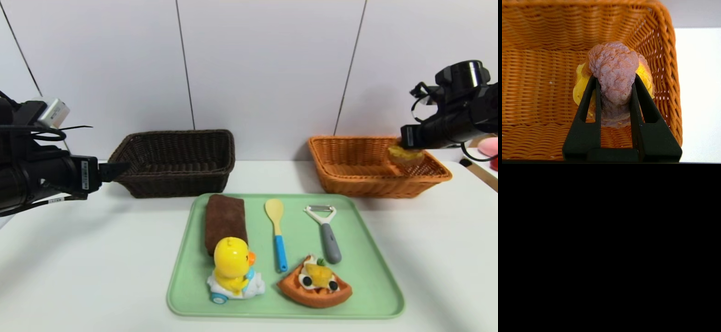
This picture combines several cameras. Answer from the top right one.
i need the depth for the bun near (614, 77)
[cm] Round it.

Roughly 12 cm from the viewpoint.

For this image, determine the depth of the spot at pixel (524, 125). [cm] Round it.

Around 21 cm.

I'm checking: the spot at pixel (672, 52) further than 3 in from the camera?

Yes.

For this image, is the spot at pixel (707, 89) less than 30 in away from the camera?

Yes.

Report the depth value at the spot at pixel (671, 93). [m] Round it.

Roughly 0.16 m from the viewpoint.

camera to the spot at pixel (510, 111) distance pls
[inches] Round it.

Roughly 8 in from the viewpoint.

